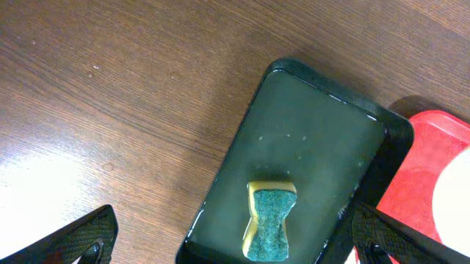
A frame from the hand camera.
Please report the left/right offset of the sponge from the gripper. (Unit: centimetres)
right 4.2 centimetres
How far ahead of the fingertips is the sponge, measured along the gripper's pointing direction, in centimetres?
14.3 centimetres
